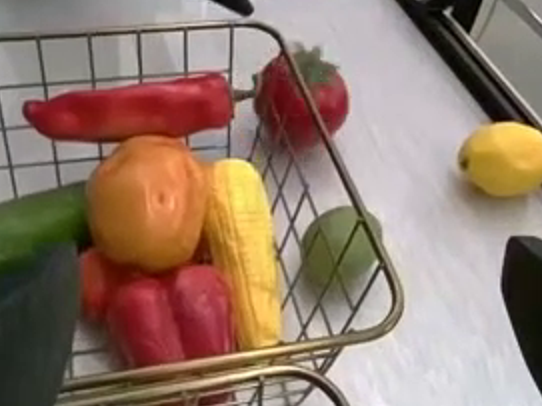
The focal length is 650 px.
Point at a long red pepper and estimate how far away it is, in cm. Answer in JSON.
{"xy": [129, 111], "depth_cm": 36.9}
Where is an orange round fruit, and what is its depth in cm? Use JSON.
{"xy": [149, 201], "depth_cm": 32.5}
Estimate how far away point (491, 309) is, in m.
0.404
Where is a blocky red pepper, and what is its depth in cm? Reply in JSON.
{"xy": [177, 317], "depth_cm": 31.5}
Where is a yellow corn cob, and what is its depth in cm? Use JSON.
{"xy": [241, 245], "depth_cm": 35.8}
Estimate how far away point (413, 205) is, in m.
0.463
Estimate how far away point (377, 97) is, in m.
0.550
